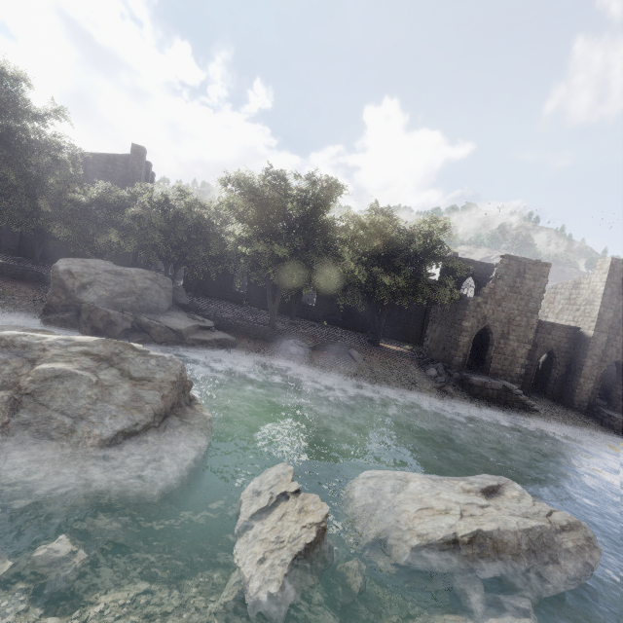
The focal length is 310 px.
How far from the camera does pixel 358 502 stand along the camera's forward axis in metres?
8.74

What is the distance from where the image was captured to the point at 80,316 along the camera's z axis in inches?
607

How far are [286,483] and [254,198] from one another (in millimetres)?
16378

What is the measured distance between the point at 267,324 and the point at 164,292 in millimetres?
8151

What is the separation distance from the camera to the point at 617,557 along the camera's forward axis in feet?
34.1

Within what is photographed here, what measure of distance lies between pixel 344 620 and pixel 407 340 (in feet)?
115

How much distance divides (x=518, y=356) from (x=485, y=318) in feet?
14.1

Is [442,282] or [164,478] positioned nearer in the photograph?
[164,478]

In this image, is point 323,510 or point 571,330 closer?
point 323,510

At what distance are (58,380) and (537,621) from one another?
41.1ft

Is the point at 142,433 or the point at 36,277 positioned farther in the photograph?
the point at 36,277

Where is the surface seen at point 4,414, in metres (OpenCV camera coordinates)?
(-7.18, 2.40, 7.28)

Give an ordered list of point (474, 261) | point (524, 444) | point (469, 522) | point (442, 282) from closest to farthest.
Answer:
point (469, 522)
point (524, 444)
point (442, 282)
point (474, 261)

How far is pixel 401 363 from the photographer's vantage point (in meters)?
24.8

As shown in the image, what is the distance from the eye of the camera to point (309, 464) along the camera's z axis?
1152 centimetres

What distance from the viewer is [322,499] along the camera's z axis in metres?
9.79

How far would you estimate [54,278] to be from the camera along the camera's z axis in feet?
49.5

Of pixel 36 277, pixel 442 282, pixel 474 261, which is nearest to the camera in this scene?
pixel 36 277

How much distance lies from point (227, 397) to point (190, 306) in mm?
10073

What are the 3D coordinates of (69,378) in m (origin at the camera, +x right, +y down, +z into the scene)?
(-6.32, 1.74, 8.14)

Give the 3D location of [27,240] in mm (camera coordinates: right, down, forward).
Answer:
(-27954, -6953, 30688)

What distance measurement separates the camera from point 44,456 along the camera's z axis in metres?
7.11

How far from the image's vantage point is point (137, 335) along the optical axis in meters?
16.0
